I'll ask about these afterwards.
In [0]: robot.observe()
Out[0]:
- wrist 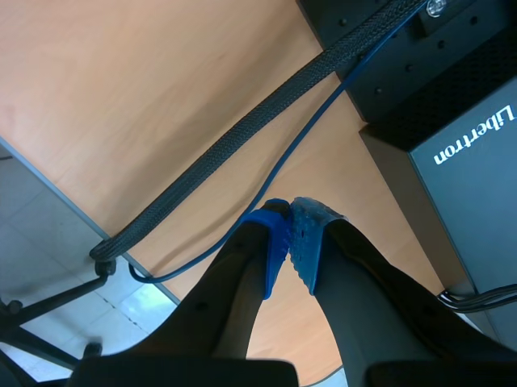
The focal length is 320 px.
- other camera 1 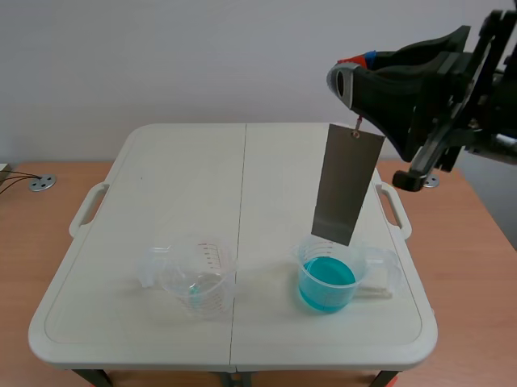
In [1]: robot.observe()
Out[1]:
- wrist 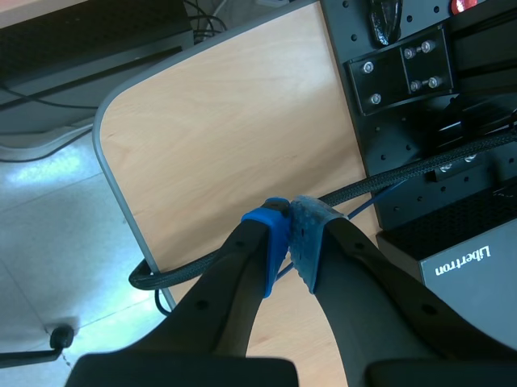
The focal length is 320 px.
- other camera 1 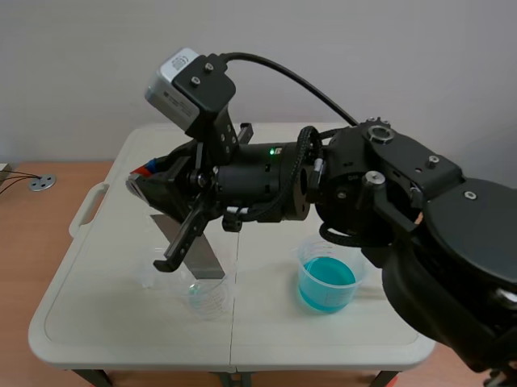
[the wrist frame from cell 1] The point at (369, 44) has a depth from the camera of 296 mm.
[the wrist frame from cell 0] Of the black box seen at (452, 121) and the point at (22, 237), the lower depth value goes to the black box seen at (452, 121).
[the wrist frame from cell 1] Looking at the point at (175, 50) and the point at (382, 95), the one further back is the point at (175, 50).
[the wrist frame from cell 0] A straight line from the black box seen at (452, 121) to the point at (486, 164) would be 42 mm long.
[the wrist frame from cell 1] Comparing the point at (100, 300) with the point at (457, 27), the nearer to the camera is the point at (457, 27).
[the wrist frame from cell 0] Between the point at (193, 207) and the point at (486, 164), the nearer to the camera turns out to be the point at (486, 164).
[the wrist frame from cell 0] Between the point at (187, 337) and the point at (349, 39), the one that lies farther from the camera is the point at (349, 39).
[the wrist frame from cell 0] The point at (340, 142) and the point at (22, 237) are 1064 mm apart.
